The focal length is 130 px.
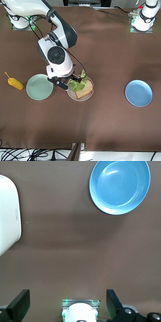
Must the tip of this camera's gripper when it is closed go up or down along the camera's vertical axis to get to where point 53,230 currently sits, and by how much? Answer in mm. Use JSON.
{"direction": "up", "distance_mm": 106}

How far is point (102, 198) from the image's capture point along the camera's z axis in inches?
18.03

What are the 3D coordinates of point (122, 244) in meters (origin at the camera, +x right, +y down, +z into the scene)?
(0.176, 0.013, 0.543)

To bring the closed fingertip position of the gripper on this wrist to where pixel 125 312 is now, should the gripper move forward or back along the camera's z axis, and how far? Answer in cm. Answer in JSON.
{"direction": "back", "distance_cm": 6.1}

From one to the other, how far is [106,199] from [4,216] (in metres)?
0.33

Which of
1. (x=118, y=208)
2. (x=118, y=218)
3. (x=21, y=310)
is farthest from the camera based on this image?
(x=118, y=218)

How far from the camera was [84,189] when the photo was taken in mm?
447

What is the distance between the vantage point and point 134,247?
552 millimetres

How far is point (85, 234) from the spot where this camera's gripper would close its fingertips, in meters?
0.36

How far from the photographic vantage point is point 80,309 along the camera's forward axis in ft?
2.05

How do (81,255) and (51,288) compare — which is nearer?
(81,255)

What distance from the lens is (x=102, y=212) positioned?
0.48m

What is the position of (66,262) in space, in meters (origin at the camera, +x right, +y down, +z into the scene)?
(-0.061, 0.092, 0.561)

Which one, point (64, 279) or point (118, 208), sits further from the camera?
point (64, 279)

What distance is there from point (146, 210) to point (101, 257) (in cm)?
25.1

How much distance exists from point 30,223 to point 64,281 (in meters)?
0.31

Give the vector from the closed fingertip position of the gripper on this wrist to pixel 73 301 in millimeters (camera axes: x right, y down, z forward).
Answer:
(-19, 244, 494)

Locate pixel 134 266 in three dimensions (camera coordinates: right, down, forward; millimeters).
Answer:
(244, 112, 590)

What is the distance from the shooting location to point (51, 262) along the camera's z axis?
55.6cm

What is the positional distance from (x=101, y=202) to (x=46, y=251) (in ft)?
0.95

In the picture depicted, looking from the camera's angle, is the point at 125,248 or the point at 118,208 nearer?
the point at 118,208

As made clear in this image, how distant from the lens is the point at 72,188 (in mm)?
445

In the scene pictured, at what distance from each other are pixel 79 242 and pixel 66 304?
355 millimetres

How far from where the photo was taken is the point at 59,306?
2.178 feet

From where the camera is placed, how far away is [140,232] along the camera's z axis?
525 millimetres

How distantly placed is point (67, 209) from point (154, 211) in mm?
328

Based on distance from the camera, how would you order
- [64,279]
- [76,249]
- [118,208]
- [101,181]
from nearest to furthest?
[101,181] → [118,208] → [76,249] → [64,279]
